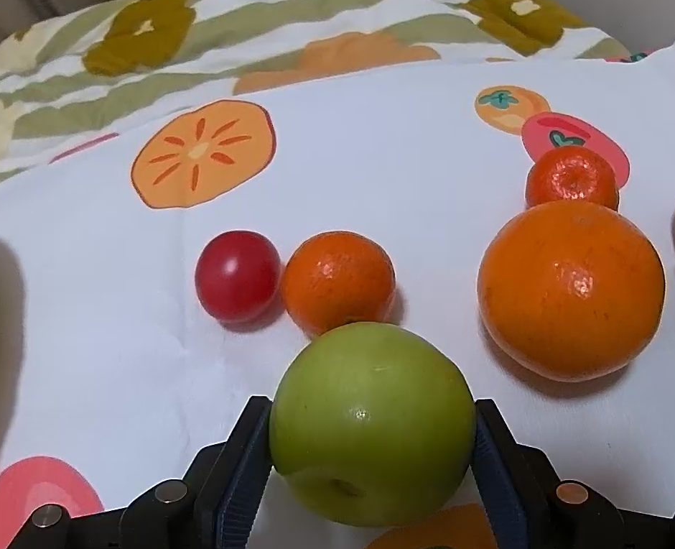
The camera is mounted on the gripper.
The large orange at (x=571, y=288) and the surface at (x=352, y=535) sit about 96 mm from each other.
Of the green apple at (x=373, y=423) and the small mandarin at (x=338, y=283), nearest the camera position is the green apple.
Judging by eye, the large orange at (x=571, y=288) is 106 mm from the camera.
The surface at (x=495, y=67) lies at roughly 246 mm from the camera.
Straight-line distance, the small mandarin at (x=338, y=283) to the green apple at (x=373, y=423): 53 mm.
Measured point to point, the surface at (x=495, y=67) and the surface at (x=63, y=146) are 625 mm apart.
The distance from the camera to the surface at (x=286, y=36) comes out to 601 mm.
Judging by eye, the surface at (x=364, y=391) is 91 mm from the camera.
